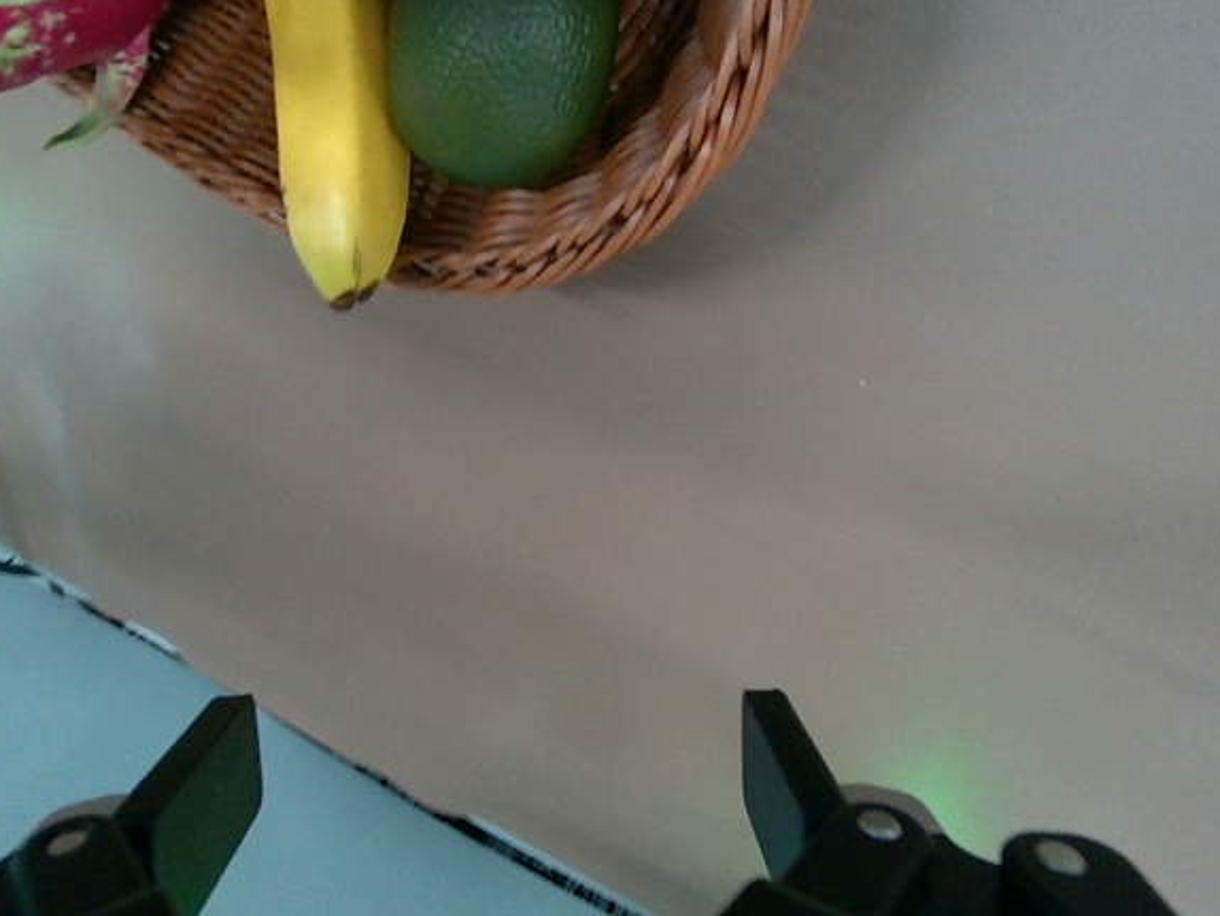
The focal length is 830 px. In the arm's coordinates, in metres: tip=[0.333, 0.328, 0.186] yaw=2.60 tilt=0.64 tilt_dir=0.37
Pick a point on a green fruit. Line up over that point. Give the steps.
Green fruit: pixel (504, 11)
Going straight down, the gripper lands at: (731, 299)
Error right in the picture ≈ -0.053 m
Error up in the picture ≈ 0.107 m
Picture right, in the arm's axes = (cos(yaw), sin(yaw)) = (cos(2.60), sin(2.60)) = (-0.857, 0.516)
Picture up, in the arm's axes = (-sin(yaw), cos(yaw)) = (-0.516, -0.857)
Move = error right × picture right + error up × picture up = -0.053 × (-0.857, 0.516) + 0.107 × (-0.516, -0.857) = (-0.010, -0.119) m
Goal = tip + move = (0.333, 0.328) + (-0.010, -0.119) = (0.323, 0.209) m
Distance to move = √((-0.010)² + (-0.119)²) = 0.119 m
Lined up before the move (within 0.02 m)? 0.119 ≥ 0.02, so no
